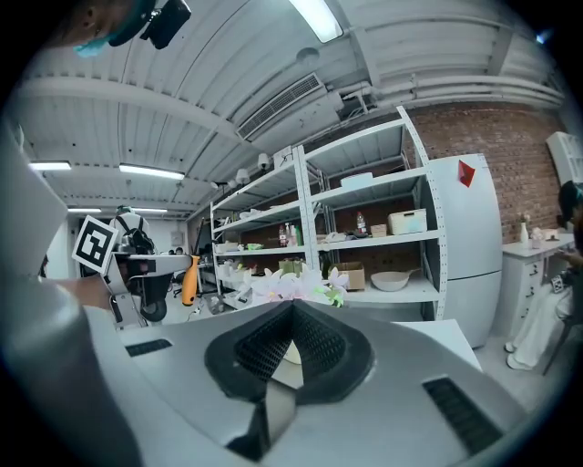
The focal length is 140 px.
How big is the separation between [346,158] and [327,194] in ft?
1.805

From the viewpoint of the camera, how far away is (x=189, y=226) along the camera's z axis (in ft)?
16.486

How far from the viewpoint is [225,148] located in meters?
2.135

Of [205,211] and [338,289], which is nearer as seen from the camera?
[338,289]

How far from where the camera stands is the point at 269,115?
4.464 feet

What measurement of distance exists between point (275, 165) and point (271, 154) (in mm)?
816

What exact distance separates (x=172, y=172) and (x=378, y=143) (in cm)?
302.8

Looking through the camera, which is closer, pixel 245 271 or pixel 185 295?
pixel 185 295

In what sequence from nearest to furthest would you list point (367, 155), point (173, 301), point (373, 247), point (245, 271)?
point (367, 155) → point (373, 247) → point (245, 271) → point (173, 301)

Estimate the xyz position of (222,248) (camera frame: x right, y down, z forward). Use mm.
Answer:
(-1128, 251, 2080)

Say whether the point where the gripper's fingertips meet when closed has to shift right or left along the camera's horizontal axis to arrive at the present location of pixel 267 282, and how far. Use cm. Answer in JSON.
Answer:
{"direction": "left", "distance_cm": 3.6}

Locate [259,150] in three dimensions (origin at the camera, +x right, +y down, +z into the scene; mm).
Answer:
(-639, -1595, 2373)

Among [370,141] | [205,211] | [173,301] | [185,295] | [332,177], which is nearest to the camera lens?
[185,295]

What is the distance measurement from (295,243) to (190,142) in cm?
240.5

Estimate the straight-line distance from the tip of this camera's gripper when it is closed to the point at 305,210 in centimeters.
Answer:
112.6

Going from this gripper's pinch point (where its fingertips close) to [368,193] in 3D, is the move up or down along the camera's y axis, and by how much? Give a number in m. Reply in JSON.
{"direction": "up", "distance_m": 0.407}

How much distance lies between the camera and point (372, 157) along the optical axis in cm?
123.6

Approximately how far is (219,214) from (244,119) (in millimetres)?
1960

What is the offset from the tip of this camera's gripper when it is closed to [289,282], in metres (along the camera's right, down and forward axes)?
(0.002, 0.030, 0.117)

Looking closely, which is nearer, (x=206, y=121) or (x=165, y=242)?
(x=206, y=121)

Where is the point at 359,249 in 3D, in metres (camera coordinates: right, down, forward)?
(0.794, 0.195, 1.531)

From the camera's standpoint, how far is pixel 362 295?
0.922 m

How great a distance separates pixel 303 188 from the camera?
3.959 feet

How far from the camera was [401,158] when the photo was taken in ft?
3.768

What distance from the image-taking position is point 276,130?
158.2 cm

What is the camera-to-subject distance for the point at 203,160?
228.9cm

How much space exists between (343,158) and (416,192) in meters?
0.796
